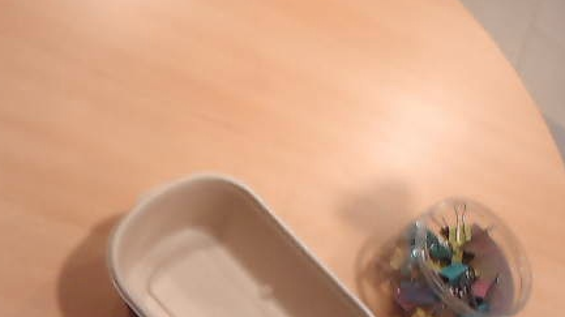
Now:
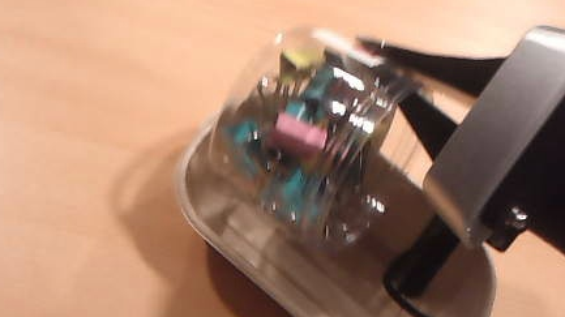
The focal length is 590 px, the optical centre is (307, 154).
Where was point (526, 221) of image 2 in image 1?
moved
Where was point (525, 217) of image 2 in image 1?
moved
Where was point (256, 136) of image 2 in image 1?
moved
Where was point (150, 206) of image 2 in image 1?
[75, 274]
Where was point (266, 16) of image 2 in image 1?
[203, 104]
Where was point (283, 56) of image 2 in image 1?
moved
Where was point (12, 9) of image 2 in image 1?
out of view
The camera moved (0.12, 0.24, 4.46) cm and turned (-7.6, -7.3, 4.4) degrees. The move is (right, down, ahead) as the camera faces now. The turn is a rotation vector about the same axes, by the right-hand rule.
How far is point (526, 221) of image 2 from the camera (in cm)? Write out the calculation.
Match in image 1: it moved, so can't triangulate
Depth by eye ≈ 19.4 cm
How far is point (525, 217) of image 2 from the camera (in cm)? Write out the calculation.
Match in image 1: it moved, so can't triangulate
Depth by eye ≈ 19.3 cm
